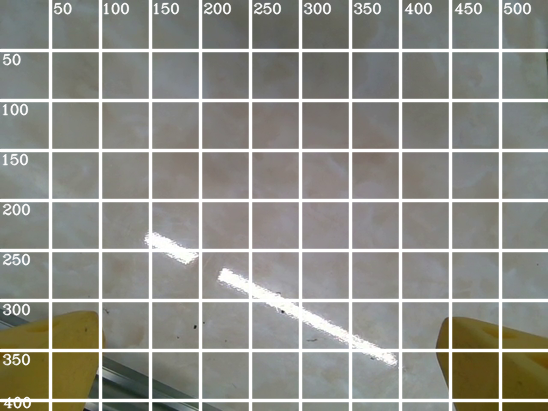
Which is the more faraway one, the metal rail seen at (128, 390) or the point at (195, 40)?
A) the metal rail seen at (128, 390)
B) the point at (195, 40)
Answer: A) the metal rail seen at (128, 390)
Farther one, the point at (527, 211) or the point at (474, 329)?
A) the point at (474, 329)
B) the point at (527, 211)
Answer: B) the point at (527, 211)
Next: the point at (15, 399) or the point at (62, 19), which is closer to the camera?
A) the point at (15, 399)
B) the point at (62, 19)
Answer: A) the point at (15, 399)
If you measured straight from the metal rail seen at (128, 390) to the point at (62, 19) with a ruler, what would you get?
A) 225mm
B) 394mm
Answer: A) 225mm
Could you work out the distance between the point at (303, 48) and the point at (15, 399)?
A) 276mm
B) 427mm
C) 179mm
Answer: C) 179mm
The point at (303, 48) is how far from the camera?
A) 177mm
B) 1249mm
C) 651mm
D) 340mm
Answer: A) 177mm
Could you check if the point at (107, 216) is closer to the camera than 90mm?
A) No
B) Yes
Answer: A) No
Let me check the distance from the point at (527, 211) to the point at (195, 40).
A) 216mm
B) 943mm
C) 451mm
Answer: A) 216mm
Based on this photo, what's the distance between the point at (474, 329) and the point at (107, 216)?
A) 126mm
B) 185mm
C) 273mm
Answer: B) 185mm
